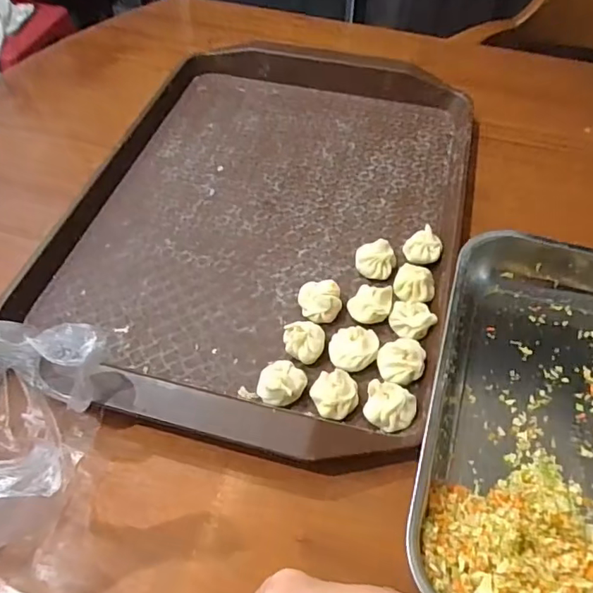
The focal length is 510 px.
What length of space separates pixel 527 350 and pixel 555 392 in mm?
34

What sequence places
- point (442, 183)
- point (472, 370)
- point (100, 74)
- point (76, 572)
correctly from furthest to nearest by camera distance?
1. point (100, 74)
2. point (442, 183)
3. point (472, 370)
4. point (76, 572)

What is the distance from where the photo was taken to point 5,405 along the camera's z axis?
1.032 feet

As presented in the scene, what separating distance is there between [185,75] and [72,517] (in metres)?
0.437

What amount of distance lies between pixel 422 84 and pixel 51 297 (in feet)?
1.304

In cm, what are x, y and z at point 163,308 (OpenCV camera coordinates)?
(-9.6, 0.9, 36.7)

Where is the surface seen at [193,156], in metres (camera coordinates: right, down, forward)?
(-0.096, -0.130, 0.475)

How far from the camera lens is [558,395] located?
1.090 ft

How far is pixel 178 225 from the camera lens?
41.8cm

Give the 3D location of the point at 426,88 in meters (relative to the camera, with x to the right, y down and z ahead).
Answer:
(0.130, -0.208, 0.512)

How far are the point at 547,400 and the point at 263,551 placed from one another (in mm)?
201

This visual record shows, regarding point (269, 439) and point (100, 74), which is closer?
point (269, 439)

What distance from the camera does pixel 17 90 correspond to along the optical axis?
0.560 meters

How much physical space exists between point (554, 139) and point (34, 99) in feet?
1.785

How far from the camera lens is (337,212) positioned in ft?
1.398

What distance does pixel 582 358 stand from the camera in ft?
1.142

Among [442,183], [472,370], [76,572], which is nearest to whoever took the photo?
[76,572]

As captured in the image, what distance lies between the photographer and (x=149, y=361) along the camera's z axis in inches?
13.50

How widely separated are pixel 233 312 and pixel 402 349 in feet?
0.400

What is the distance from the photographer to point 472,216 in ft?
1.422

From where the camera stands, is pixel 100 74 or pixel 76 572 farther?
pixel 100 74

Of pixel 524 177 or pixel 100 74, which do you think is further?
pixel 100 74

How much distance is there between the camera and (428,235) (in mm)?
387
